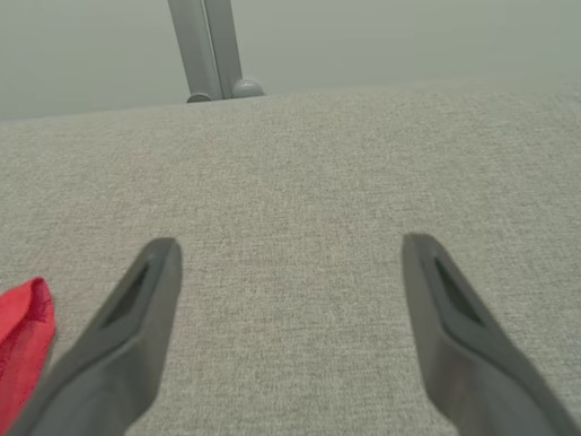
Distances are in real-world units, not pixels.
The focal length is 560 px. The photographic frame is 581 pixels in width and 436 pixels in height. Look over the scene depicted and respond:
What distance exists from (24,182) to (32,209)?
0.033 m

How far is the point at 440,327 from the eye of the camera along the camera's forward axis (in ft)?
0.279

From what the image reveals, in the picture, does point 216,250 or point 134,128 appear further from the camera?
point 134,128

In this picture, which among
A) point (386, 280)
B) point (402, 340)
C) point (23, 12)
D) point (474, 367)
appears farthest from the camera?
point (23, 12)

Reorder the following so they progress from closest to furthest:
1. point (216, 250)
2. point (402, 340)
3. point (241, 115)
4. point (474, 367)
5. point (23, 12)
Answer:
point (474, 367), point (402, 340), point (216, 250), point (241, 115), point (23, 12)

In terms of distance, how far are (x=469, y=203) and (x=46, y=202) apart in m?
0.218

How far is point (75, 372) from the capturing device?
0.253ft

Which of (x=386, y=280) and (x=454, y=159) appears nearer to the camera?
(x=386, y=280)

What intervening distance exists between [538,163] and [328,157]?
0.349 feet

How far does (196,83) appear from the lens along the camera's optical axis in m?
0.694

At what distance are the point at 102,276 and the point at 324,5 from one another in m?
0.497

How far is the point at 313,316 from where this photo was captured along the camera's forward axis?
8.52 inches

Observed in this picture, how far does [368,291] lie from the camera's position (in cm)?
22.3

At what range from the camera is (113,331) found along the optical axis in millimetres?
85

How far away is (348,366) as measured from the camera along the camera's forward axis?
198 mm

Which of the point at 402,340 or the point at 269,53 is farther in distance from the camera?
the point at 269,53

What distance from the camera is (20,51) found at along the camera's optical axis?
66.5 cm

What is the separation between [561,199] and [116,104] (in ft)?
1.913

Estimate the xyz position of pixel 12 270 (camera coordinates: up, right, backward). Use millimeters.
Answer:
(-24, -128, -253)

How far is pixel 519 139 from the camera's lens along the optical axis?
30.4 cm

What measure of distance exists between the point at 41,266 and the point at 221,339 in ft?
0.332

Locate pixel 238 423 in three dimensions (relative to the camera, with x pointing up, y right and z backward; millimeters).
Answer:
(-68, -17, -185)

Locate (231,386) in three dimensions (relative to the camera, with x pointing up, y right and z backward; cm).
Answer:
(-5.9, -2.0, -19.5)
